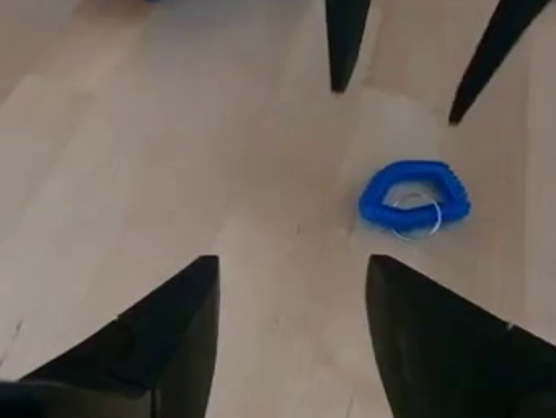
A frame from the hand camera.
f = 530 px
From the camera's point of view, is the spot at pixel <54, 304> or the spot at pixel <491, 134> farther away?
the spot at pixel <491, 134>
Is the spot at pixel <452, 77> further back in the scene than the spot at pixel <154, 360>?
yes
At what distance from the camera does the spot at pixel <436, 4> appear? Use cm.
36.4 centimeters
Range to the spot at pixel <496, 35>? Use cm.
19.0 centimeters
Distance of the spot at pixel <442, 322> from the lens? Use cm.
7.9 centimeters
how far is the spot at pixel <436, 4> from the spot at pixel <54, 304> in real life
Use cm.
30.7 centimeters
